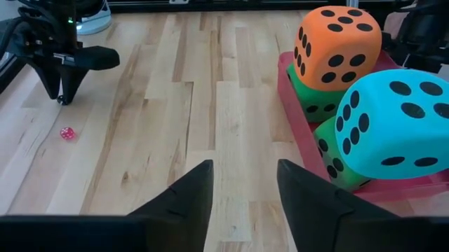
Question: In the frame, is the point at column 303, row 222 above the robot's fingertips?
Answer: No.

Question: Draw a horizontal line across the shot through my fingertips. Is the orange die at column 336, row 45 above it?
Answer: Yes.

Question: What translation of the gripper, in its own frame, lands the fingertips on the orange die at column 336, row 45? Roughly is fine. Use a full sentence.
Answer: The hand-frame displacement from the fingertips to the orange die at column 336, row 45 is 110 millimeters right, 56 millimeters up and 169 millimeters forward.

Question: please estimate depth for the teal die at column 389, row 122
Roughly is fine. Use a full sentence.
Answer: From the viewpoint of this photo, the teal die at column 389, row 122 is 178 millimeters away.

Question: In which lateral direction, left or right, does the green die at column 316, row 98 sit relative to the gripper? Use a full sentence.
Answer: From the hand's current position, the green die at column 316, row 98 is to the right.

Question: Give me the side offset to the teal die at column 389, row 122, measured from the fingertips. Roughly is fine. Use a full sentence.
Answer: Seen from the wrist camera, the teal die at column 389, row 122 is offset from the fingertips by 119 millimeters right.

